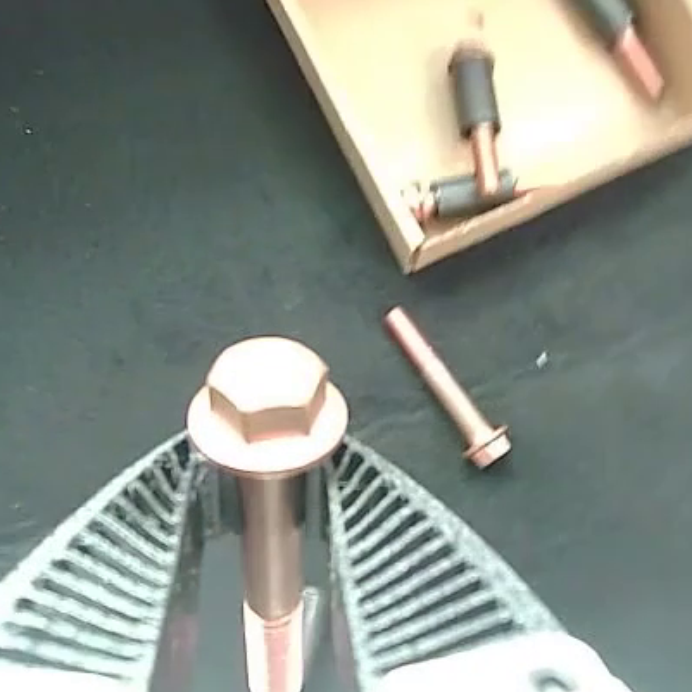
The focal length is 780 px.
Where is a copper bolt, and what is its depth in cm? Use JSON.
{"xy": [263, 522], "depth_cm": 11.8}
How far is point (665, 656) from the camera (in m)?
0.308
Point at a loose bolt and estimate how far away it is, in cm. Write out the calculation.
Pixel: (444, 389)
Endpoints: (387, 329), (500, 458)
Apparent size = sqrt((500 - 387)^2 + (458 - 329)^2) = 171 px
Physical size: about 6.8 cm
Depth = focal length * physical size / apparent size = 780 * 6.8 / 171 = 31.0 cm
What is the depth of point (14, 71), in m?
0.338
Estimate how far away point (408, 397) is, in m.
0.320
